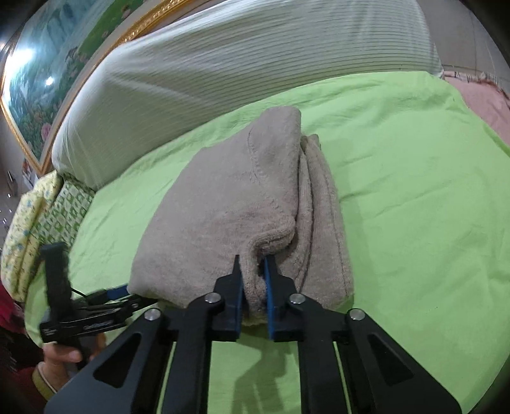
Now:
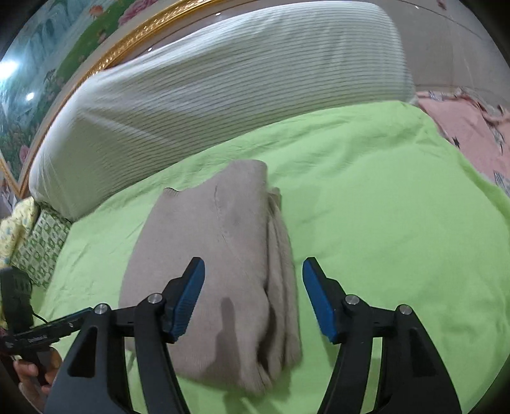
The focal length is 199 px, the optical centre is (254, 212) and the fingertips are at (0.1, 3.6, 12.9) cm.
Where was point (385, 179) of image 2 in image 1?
[419, 134]
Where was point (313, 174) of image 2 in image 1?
[350, 126]
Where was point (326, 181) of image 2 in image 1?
[363, 132]
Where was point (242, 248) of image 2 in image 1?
[275, 183]
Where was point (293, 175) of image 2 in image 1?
[330, 126]
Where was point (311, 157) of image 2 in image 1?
[347, 111]
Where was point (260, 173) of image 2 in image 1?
[294, 116]
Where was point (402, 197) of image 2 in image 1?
[437, 151]
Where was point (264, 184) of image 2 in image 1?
[298, 126]
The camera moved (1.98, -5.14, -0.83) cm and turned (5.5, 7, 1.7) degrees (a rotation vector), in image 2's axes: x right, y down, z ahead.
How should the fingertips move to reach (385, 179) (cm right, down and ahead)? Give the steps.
In image 1: (419, 134)
Lens distortion: too large to triangulate
Estimated depth ≈ 24.2 cm
Right of the camera ≈ 19.1 cm
Down from the camera ≈ -4.8 cm
From the fingertips = (right, down, depth) - fingertips = (19.1, -4.8, 24.2) - (0.1, 3.6, 12.9) = (19.0, -8.4, 11.3) cm
If I closed now, would that point be between the fingertips? no
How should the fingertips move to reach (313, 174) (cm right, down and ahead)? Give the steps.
In image 1: (350, 126)
Lens distortion: too large to triangulate
Estimated depth ≈ 29.4 cm
Right of the camera ≈ 9.1 cm
Down from the camera ≈ -5.9 cm
From the fingertips = (right, down, depth) - fingertips = (9.1, -5.9, 29.4) - (0.1, 3.6, 12.9) = (9.0, -9.5, 16.5) cm
If I closed now, would that point be between the fingertips? no
